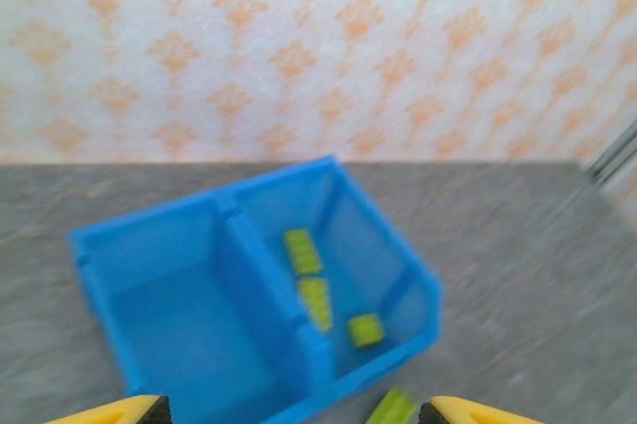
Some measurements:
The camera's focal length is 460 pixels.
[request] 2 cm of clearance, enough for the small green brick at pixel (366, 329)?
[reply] No.
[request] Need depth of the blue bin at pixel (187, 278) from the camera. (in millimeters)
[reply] Maybe 536 mm.
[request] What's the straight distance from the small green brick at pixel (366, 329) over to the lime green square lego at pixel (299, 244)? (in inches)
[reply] Just about 5.5 in.
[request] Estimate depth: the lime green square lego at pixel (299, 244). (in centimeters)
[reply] The lime green square lego at pixel (299, 244) sits about 58.7 cm away.
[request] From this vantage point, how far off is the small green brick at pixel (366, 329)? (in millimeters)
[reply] Approximately 522 mm.
